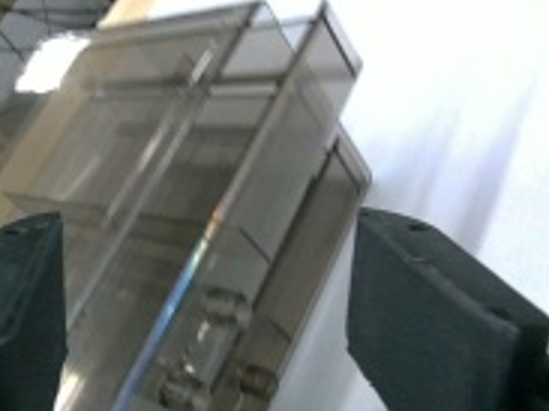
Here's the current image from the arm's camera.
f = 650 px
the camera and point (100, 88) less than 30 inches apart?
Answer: yes
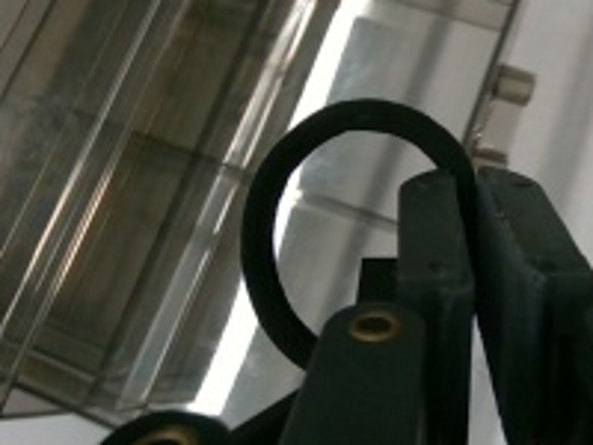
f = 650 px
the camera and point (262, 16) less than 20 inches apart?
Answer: yes
